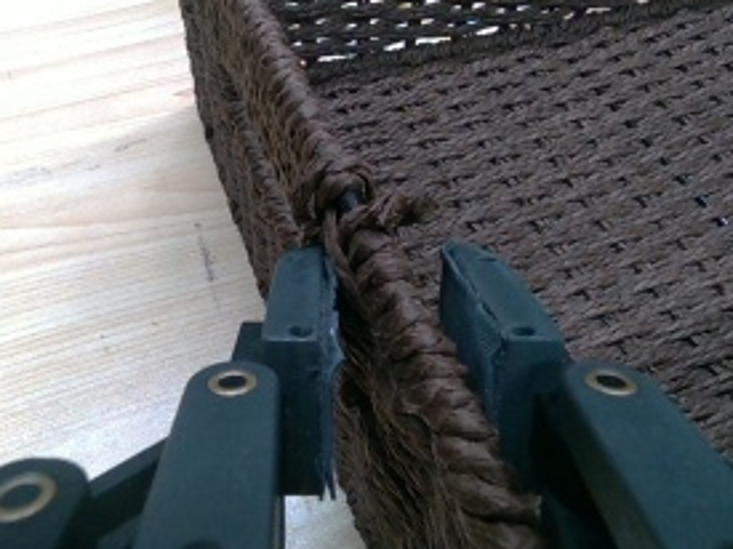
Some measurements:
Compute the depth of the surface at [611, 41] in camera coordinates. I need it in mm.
289
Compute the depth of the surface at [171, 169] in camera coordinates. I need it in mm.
243
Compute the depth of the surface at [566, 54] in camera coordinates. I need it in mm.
282
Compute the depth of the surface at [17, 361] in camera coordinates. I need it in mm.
193
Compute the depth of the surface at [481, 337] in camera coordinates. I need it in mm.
84
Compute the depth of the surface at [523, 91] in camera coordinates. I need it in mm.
265
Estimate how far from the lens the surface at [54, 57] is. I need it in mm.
274
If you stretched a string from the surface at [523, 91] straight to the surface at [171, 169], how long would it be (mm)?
161
